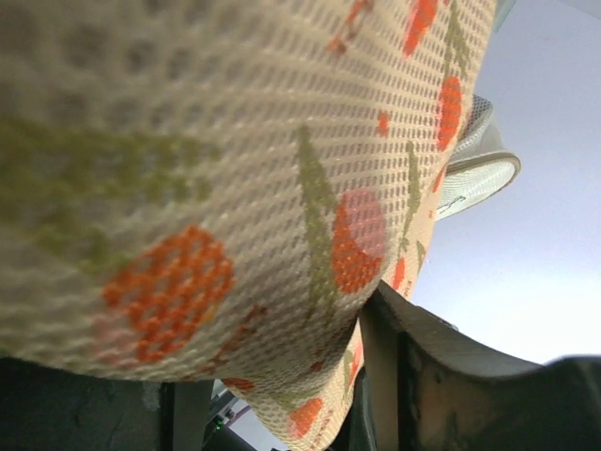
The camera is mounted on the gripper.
Camera distance of the surface at [468, 171]?
42.6 cm

What's the distance from my viewpoint to the surface at [561, 238]?
60.3 cm

Estimate how far from the lens the surface at [387, 81] is.
9.0 cm

how far between the surface at [141, 411] and the surface at [347, 183]
6.0 cm

The surface at [347, 183] — depth?
8.8 cm

Out of the surface at [12, 111] and the surface at [577, 235], which is closer in?
the surface at [12, 111]

Range to the surface at [141, 411]?
7.3 cm

